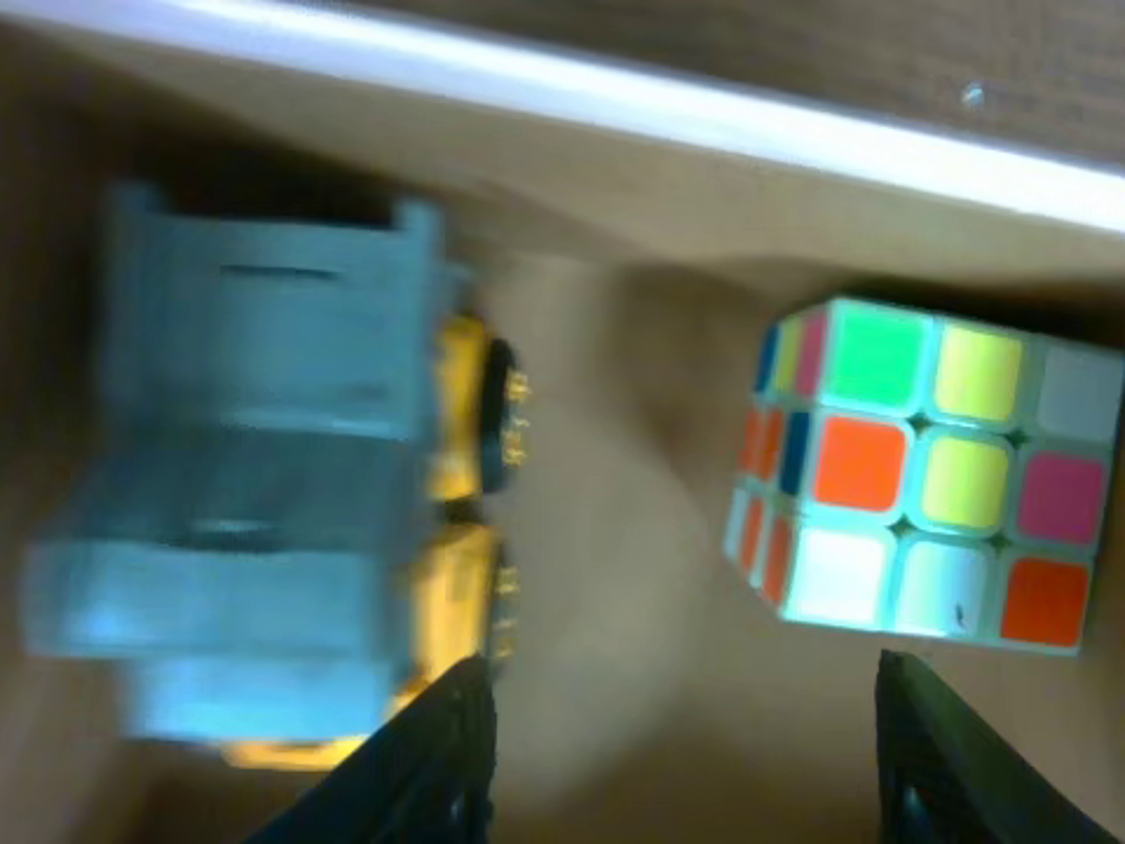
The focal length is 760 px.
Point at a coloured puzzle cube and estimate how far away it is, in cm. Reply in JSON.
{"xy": [933, 423], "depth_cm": 13.2}
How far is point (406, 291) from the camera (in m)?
0.117
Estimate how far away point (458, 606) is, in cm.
14.1
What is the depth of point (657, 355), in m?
0.185
